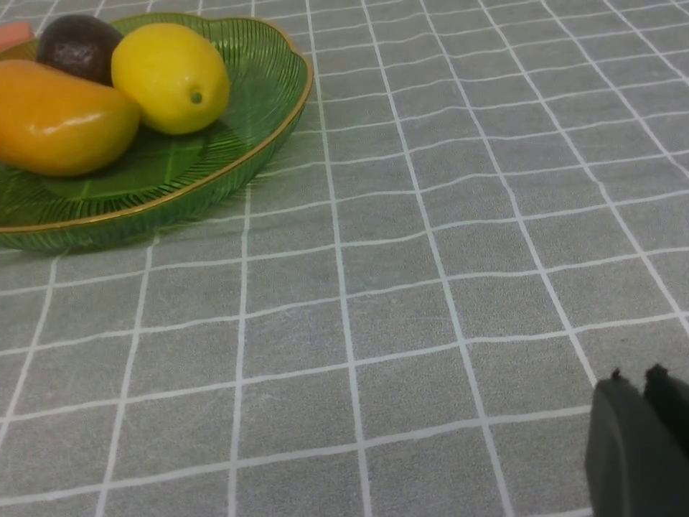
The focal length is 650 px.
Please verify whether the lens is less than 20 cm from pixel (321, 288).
No.
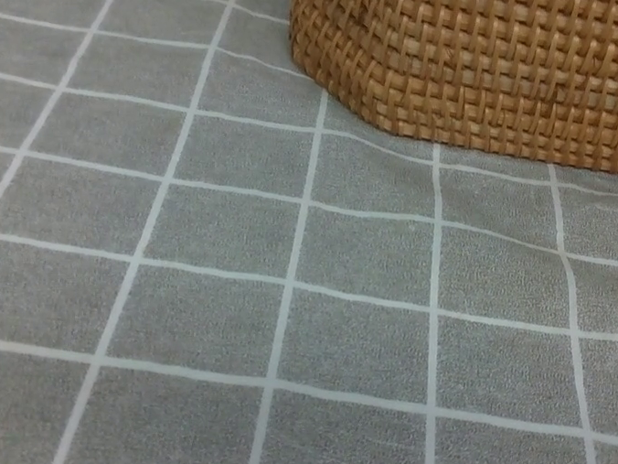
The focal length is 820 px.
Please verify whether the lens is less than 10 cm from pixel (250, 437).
No.
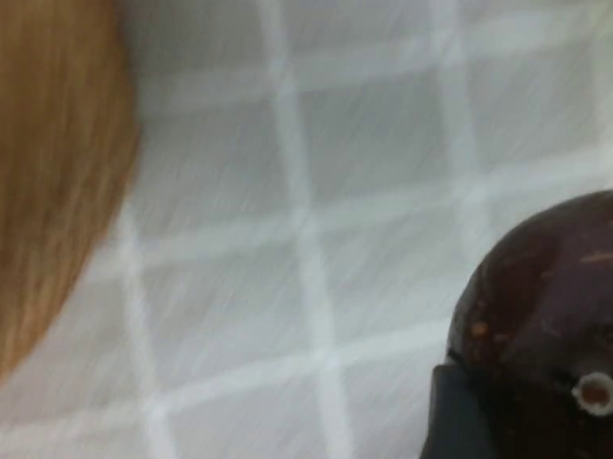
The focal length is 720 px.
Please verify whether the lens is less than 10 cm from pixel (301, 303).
No.
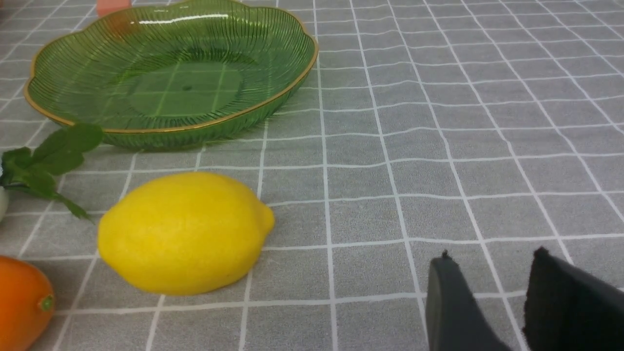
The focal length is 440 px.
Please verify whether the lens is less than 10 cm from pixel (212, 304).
No.
